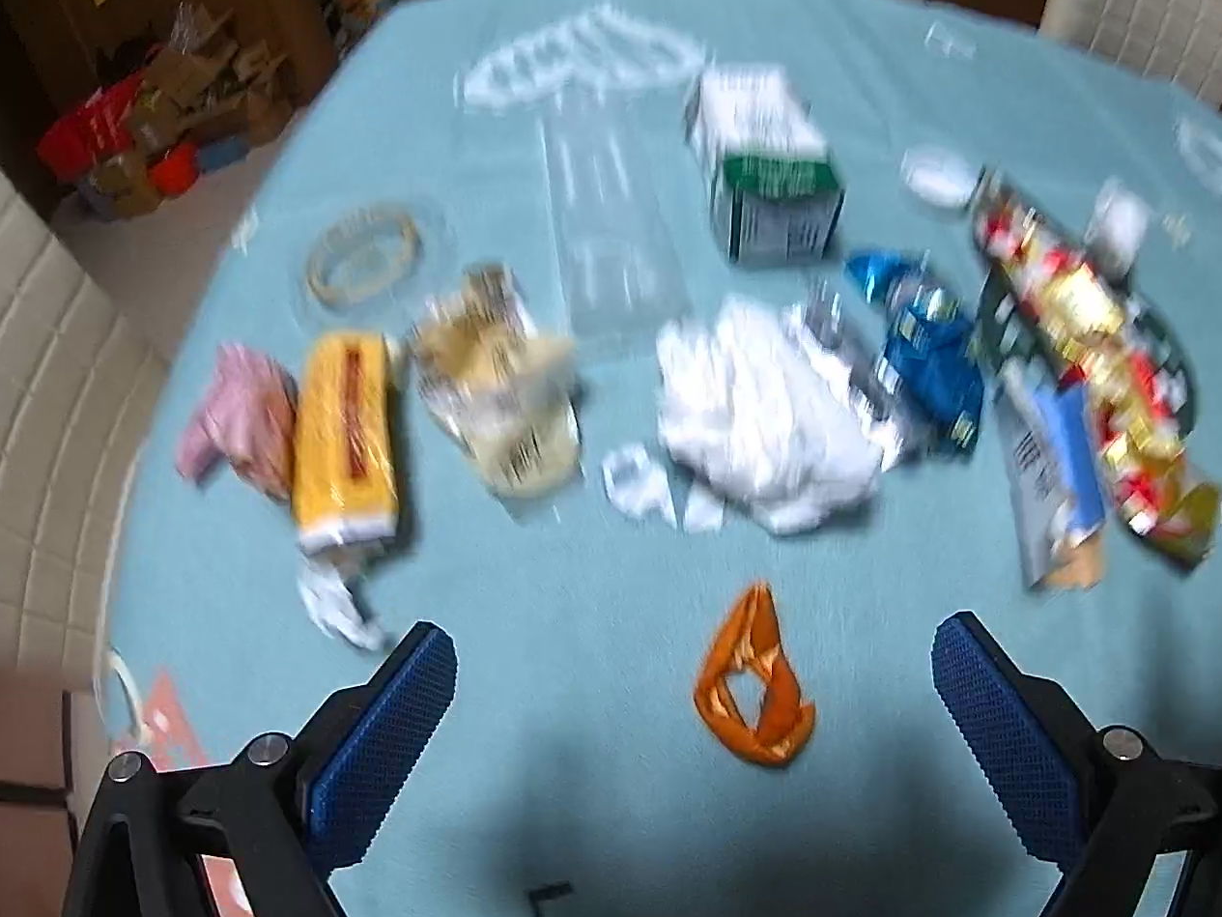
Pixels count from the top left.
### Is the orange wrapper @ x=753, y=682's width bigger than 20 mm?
Yes

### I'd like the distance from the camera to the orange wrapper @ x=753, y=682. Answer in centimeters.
16.7 cm

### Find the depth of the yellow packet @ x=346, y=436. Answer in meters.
0.169 m

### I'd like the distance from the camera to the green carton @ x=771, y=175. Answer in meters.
0.204 m

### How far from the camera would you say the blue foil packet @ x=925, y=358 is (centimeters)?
17.8 cm

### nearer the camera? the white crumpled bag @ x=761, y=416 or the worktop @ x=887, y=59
The white crumpled bag

